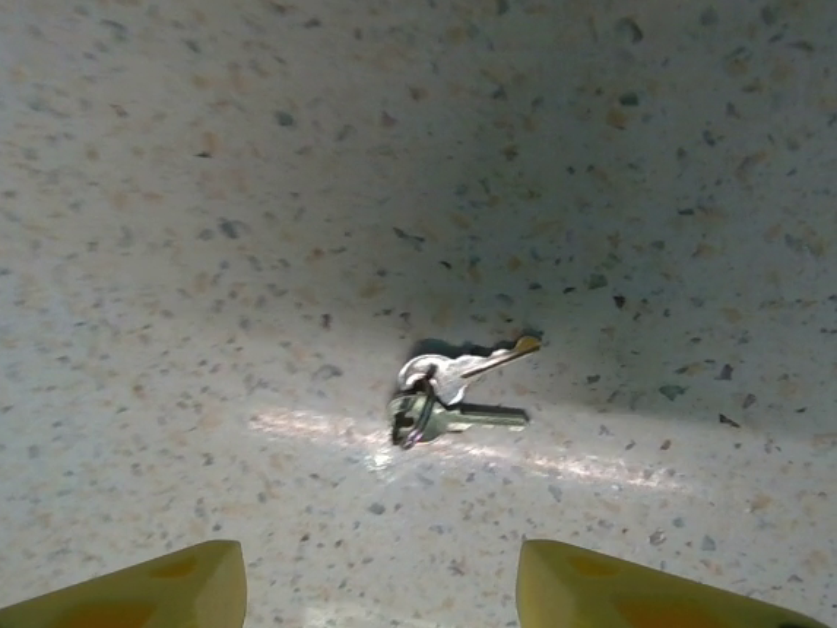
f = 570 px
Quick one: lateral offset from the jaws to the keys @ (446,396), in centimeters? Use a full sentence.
I need to move sideways to line up with the keys @ (446,396), and the move is 1.5 cm to the right.
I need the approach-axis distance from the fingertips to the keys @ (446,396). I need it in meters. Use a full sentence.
For the fingertips to be even with the keys @ (446,396), the arm must advance 0.040 m.
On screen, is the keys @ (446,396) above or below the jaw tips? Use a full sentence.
In the image, the keys @ (446,396) is above the jaw tips.
